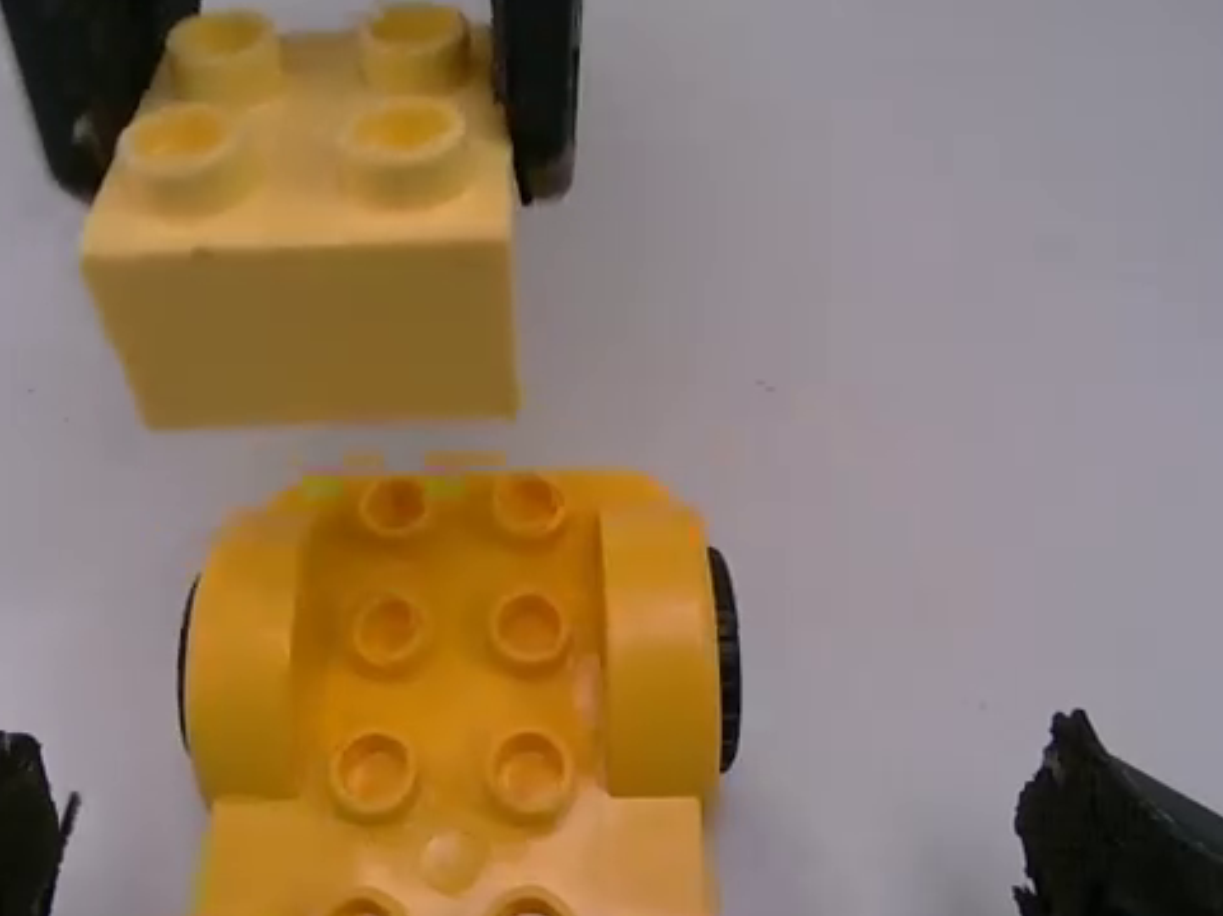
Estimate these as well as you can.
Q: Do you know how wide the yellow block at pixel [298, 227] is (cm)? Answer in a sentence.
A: The yellow block at pixel [298, 227] is approximately 3.1 cm in width.
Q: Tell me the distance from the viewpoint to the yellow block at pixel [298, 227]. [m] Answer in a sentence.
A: From the viewpoint of this photo, the yellow block at pixel [298, 227] is 0.072 m away.
